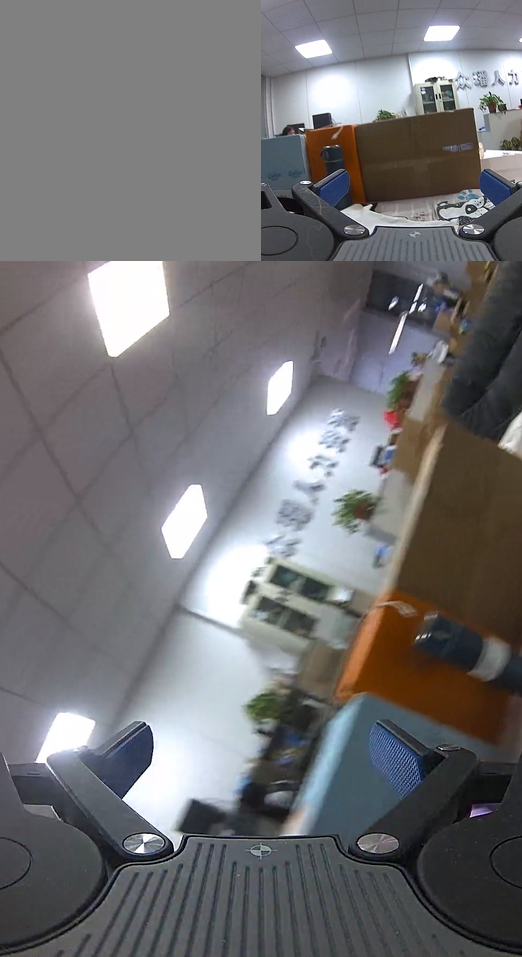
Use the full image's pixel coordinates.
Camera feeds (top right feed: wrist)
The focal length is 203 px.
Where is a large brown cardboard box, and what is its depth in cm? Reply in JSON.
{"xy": [420, 153], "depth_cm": 68.3}
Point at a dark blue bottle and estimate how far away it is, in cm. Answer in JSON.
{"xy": [333, 159], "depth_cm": 60.0}
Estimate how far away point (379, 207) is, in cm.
61.0
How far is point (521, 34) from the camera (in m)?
3.679
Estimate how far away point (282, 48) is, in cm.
283.6
